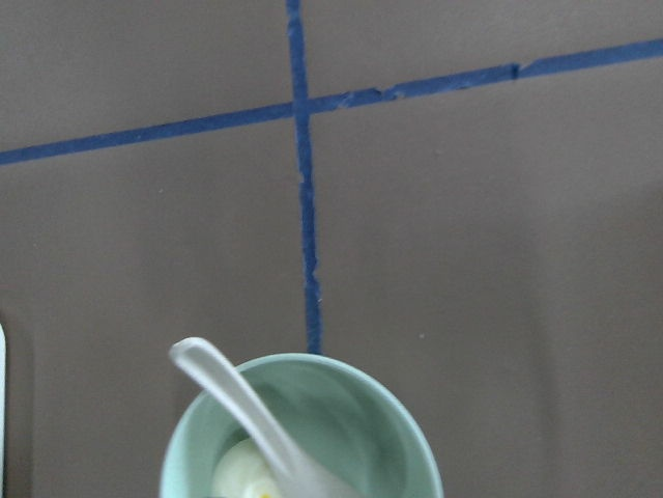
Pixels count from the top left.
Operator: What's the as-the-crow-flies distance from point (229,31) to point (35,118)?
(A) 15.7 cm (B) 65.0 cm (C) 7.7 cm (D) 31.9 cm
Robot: A
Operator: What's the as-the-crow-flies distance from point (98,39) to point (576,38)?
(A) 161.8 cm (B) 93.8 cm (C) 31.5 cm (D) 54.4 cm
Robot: C
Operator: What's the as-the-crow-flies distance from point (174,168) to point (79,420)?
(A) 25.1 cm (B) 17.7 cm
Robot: B
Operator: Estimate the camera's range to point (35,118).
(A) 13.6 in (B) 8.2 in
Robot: A
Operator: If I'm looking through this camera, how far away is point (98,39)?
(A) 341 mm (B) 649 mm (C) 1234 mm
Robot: A
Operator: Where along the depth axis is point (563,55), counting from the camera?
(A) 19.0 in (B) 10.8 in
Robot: B
